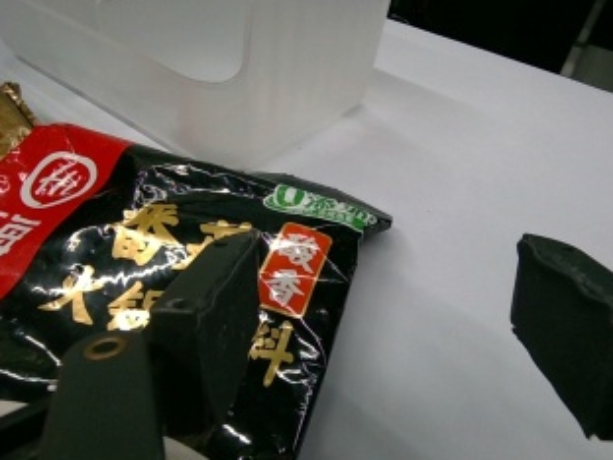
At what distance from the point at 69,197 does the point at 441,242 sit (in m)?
0.15

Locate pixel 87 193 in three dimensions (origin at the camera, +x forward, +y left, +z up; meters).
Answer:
(0.158, 0.077, 0.013)

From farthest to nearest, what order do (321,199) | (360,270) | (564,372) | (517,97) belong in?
(517,97) > (360,270) > (321,199) > (564,372)

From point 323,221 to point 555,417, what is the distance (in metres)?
0.10

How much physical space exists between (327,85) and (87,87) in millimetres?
136

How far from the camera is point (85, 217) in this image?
0.15 metres

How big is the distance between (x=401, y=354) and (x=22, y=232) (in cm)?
13.5

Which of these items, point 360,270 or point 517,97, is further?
point 517,97

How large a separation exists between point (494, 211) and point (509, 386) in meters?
0.10

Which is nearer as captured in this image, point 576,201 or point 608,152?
point 576,201

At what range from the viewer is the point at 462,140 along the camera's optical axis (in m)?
0.26

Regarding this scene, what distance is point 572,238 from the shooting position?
0.20 m

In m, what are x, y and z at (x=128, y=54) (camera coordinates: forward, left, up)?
(0.199, 0.079, 0.079)

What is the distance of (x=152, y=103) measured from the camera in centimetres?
21.1

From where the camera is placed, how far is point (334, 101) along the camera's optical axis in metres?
0.25

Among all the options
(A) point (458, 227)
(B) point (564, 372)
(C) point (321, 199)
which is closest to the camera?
(B) point (564, 372)

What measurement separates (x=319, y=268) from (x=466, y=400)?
0.221 feet

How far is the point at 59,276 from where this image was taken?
0.451 feet

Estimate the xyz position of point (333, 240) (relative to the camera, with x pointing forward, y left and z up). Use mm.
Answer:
(144, -9, -4)

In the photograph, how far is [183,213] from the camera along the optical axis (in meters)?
0.15

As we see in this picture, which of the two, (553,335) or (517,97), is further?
(517,97)

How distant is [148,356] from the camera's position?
63 mm

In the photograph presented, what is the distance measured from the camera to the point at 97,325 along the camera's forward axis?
129mm
